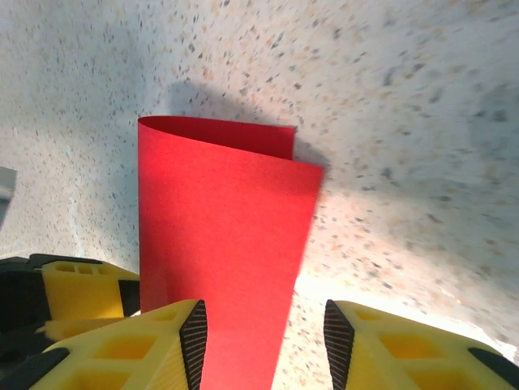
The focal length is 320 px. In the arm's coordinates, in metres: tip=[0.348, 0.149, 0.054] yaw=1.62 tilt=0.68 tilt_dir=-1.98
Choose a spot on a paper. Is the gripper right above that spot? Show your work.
Paper: pixel (220, 228)
Going straight down, the gripper lands at: (332, 265)
Gap right in the image ≈ -0.048 m
Gap up in the image ≈ 0.011 m
Image right, in the arm's axes = (cos(yaw), sin(yaw)) = (cos(1.62), sin(1.62)) = (-0.049, 0.999)
Image up, in the arm's axes = (-sin(yaw), cos(yaw)) = (-0.999, -0.049)
Move = gap right × image right + gap up × image up = -0.048 × (-0.049, 0.999) + 0.011 × (-0.999, -0.049) = (-0.009, -0.048) m
Goal = tip + move = (0.348, 0.149) + (-0.009, -0.048) = (0.339, 0.101) m
Length of the move = √((-0.009)² + (-0.048)²) = 0.049 m
Lined up (within 0.02 m)? 0.049 ≥ 0.02, so no
